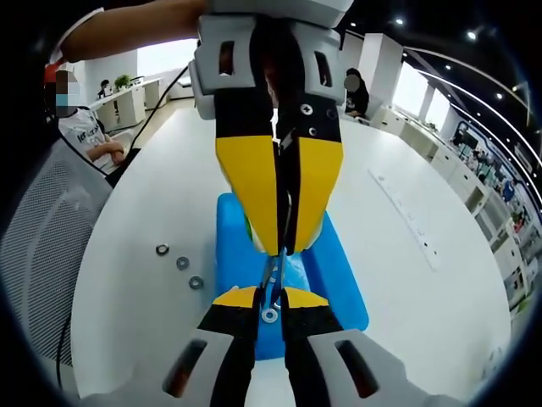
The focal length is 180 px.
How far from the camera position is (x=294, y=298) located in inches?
3.46

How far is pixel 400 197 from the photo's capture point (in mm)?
346

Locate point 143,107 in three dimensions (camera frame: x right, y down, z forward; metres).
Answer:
(-2.474, -1.905, 2.347)

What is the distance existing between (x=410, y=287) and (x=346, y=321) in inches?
6.24

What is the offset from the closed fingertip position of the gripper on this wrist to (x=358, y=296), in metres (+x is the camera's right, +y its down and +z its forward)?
(0.074, 0.019, 0.011)

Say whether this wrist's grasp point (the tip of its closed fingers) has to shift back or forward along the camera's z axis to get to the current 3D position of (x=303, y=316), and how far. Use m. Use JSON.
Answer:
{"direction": "back", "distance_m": 0.052}

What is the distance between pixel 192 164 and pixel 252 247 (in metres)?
0.214

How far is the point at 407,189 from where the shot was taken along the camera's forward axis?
1.260 feet

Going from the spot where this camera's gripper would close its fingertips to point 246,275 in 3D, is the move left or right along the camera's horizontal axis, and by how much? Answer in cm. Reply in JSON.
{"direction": "left", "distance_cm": 3.4}

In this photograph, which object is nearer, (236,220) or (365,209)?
(236,220)

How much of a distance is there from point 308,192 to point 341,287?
12.4 cm

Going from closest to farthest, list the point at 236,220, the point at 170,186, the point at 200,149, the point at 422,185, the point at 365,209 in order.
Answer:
the point at 236,220
the point at 170,186
the point at 365,209
the point at 200,149
the point at 422,185

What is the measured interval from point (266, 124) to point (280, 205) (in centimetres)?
3.4

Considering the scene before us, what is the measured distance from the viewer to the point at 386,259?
22.5cm

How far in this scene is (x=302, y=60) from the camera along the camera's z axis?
0.067 metres

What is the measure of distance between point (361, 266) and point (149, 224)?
0.302m

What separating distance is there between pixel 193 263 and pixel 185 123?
1.571ft

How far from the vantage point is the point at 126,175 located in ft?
0.897

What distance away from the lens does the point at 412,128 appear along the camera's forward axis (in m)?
2.028

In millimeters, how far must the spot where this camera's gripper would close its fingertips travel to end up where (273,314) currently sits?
57

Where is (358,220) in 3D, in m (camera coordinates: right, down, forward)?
(0.142, 0.023, 0.275)

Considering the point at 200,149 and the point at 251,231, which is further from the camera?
the point at 200,149

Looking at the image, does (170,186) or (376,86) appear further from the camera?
(376,86)

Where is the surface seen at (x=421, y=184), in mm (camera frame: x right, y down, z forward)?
(479, -74, 432)

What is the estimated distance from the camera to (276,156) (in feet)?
0.226

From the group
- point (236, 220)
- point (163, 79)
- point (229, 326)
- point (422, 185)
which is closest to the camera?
point (229, 326)

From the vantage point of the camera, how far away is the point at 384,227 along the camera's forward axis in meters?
0.272
